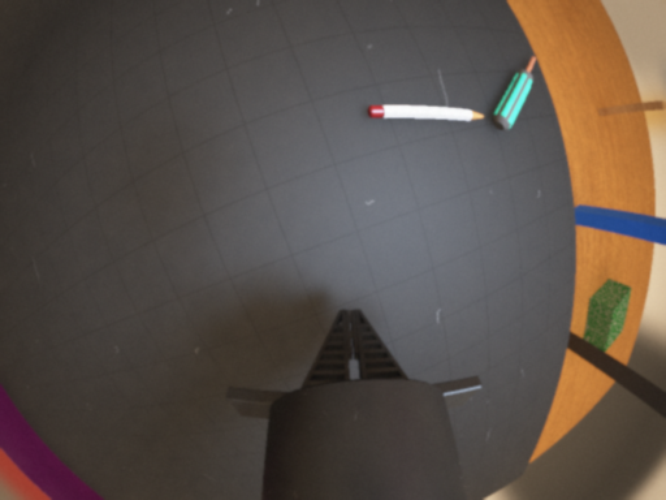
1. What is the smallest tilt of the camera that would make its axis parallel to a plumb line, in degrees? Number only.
14
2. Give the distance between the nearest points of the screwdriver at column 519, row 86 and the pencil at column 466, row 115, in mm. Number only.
5
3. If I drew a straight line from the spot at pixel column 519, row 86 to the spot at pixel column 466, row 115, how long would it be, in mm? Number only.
65
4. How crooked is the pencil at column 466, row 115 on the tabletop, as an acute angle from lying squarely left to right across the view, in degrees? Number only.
7
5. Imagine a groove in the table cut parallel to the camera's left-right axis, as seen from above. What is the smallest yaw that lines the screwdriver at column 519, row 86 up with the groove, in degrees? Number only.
54
